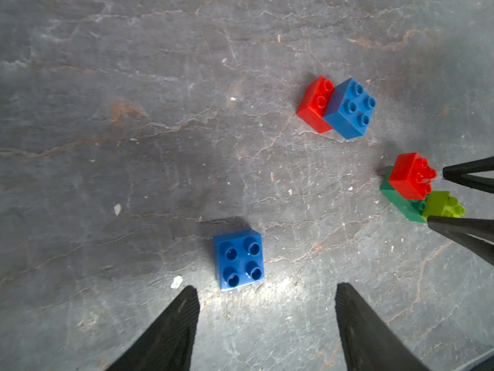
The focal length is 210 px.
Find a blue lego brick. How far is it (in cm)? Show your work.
Location: (237, 248)
Edge pixels: (216, 264), (262, 256)
Apparent size = √((262 − 216)² + (264 − 256)²) = 47 px
Actual size ≈ 3.3 cm
Depth = focal length × actual size ÷ apparent size = 210 × 3.3 ÷ 47 = 14.7 cm
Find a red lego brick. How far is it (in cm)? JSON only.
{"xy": [412, 174], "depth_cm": 19.6}
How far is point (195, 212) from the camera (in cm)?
15.0
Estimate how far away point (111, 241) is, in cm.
12.9
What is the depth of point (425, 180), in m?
0.200
